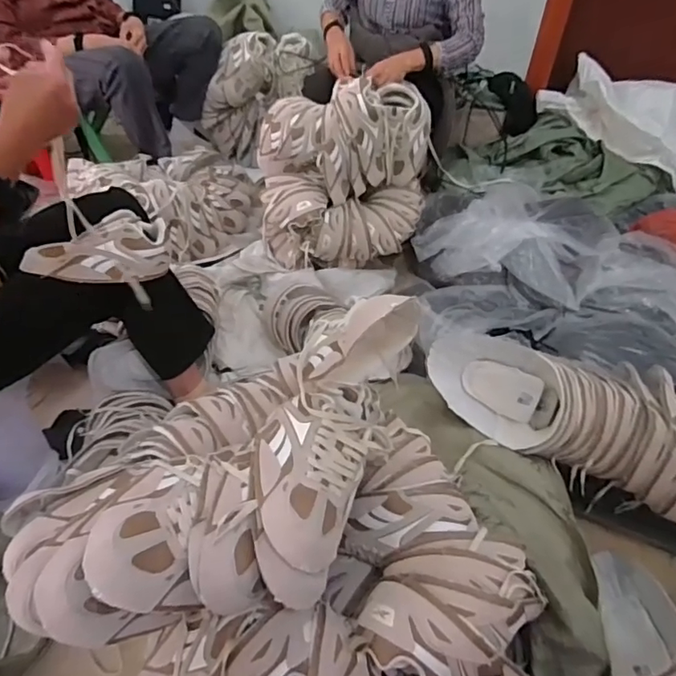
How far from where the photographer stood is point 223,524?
52.0cm

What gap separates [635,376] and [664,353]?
201mm

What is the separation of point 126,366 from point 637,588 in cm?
98.8

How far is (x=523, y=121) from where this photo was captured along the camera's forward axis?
64.66 inches

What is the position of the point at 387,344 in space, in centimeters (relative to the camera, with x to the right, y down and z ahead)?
(7.0, 0.9, 71.2)

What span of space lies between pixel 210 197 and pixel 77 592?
3.783 feet

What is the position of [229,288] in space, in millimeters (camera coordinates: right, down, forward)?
(-287, -130, 1324)

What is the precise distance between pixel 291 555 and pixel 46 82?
21.87 inches

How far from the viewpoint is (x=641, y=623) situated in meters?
0.77

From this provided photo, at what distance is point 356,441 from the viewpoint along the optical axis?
0.61m

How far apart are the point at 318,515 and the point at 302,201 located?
2.796 feet

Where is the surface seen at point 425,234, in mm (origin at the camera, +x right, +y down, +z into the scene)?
(233, -273, 1326)

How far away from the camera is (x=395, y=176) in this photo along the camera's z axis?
4.183 feet

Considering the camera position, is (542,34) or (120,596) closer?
(120,596)

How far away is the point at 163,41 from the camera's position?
1657mm

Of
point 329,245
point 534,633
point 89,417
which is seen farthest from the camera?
point 329,245

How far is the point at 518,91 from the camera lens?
1.62m

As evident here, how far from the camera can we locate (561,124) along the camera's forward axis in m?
1.65

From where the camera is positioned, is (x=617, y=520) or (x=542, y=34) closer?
(x=617, y=520)

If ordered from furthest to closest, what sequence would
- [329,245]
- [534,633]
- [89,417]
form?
[329,245] → [89,417] → [534,633]

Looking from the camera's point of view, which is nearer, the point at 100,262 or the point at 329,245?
the point at 100,262

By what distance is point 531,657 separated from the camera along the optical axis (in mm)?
636

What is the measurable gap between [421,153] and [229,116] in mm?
795
